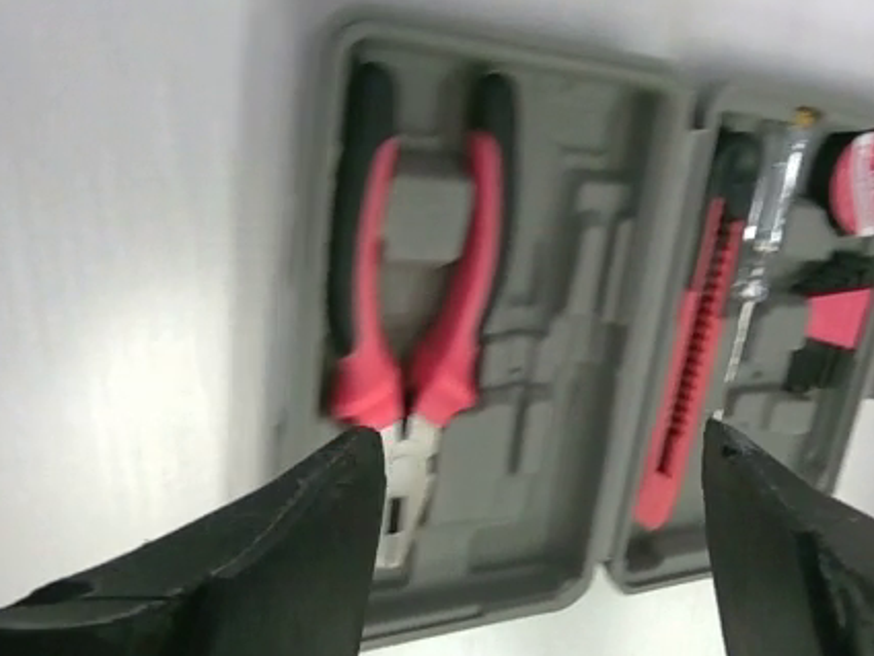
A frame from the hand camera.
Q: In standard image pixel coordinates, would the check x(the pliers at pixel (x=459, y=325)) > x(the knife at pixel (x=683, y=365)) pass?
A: no
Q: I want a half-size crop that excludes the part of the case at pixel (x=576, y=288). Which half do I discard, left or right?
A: right
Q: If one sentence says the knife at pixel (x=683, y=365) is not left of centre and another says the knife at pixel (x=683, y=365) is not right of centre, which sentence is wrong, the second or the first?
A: the second
